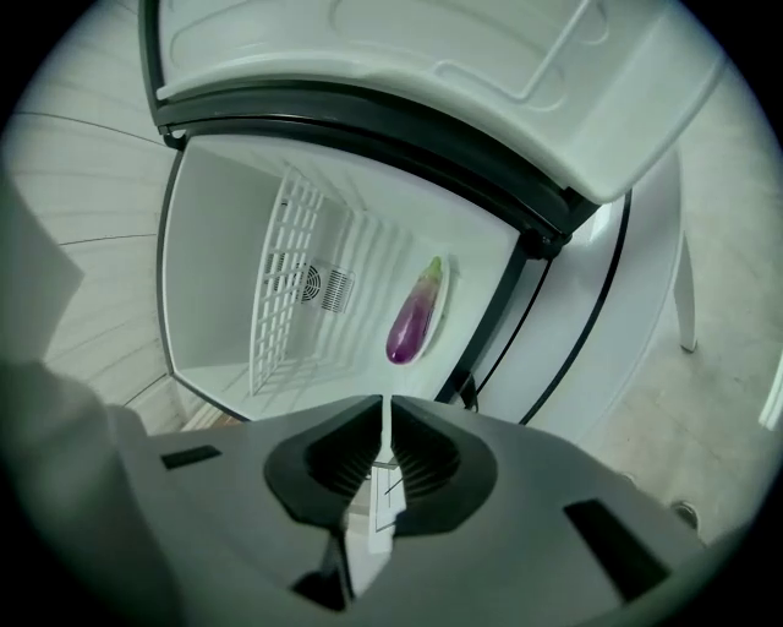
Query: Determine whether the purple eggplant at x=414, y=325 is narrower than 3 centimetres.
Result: No
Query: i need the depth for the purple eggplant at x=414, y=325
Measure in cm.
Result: 26.0
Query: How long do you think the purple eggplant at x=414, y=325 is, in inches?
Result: 6.9
